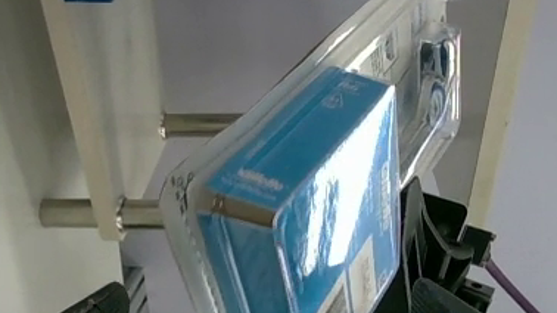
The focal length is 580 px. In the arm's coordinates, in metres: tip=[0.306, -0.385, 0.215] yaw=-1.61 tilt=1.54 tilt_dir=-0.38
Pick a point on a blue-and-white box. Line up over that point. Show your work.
Blue-and-white box: pixel (298, 208)
Where the gripper would land: (262, 291)
Offset right in the image: about -0.017 m (measured in the arm's xy plane; from this camera angle, the point appears right of the landing spot)
Offset up in the image: about 0.016 m
Image right, in the arm's axes = (cos(yaw), sin(yaw)) = (cos(-1.61), sin(-1.61)) = (-0.039, -0.999)
Image up, in the arm's axes = (-sin(yaw), cos(yaw)) = (0.999, -0.039)
Move = offset right * image right + offset up * image up = -0.017 * (-0.039, -0.999) + 0.016 * (0.999, -0.039) = (0.017, 0.016) m
New position = tip + move = (0.306, -0.385) + (0.017, 0.016) = (0.323, -0.369) m
Length of the move = sqrt(0.017^2 + 0.016^2) = 0.023 m
Lined up already (within 0.02 m)? 0.023 >= 0.02, so no
